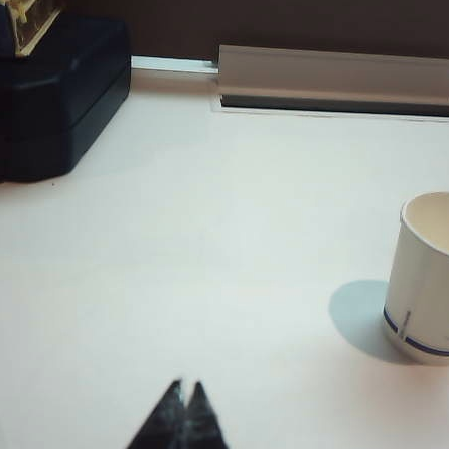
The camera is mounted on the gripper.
L/R of the paper cup @ x=439, y=275 w.r.t. gripper - Right
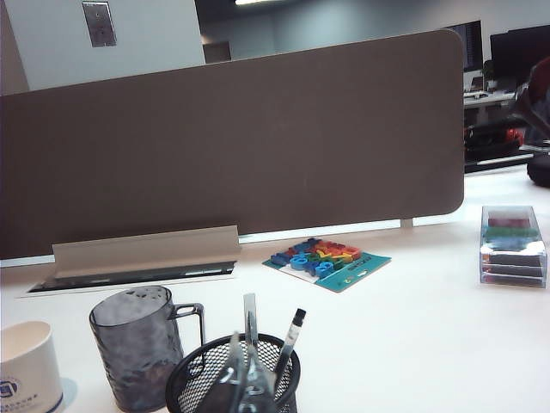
L/R of the paper cup w.r.t. gripper - Left
